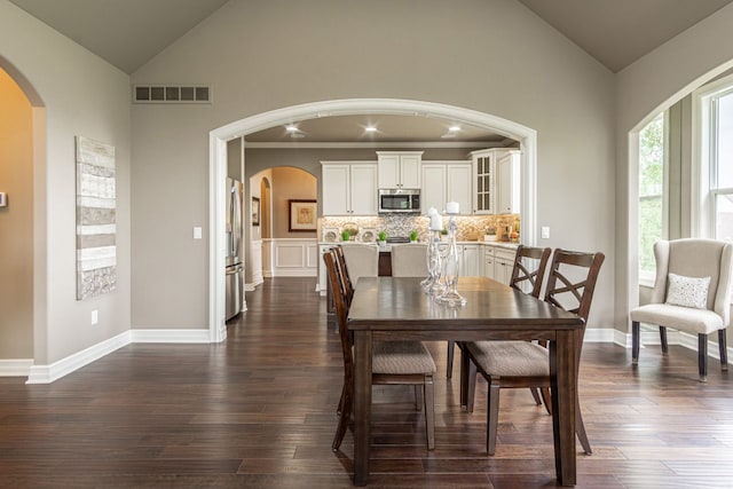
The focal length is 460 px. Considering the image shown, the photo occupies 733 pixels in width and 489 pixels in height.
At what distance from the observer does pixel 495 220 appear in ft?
28.7

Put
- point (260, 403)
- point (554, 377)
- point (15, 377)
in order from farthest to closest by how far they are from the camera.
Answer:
point (15, 377) → point (260, 403) → point (554, 377)

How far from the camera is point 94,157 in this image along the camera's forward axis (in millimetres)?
4211

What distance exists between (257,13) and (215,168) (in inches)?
66.2

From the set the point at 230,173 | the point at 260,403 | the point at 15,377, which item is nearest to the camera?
the point at 260,403

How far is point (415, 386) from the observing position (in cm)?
306

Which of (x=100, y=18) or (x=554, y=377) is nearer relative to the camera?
(x=554, y=377)

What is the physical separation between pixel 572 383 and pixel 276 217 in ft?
33.9

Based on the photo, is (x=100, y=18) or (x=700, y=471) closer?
(x=700, y=471)

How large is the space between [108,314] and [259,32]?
3231mm

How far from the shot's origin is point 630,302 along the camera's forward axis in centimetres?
475

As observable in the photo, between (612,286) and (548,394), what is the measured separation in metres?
2.58

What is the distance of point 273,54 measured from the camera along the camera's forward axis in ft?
15.9

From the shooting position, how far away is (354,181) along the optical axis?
348 inches

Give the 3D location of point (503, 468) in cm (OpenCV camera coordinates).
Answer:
(68, 111, 230)

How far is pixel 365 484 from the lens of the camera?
2148 millimetres

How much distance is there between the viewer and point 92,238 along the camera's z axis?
416cm

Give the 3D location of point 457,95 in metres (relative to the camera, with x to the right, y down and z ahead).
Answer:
(0.96, -1.57, 4.88)

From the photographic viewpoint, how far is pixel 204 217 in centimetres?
491

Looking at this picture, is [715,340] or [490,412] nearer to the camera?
[490,412]

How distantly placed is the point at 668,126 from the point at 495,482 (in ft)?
14.5

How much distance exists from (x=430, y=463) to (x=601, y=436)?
3.50 feet

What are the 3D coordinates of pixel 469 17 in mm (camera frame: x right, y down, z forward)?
(1076, -2380, 4867)
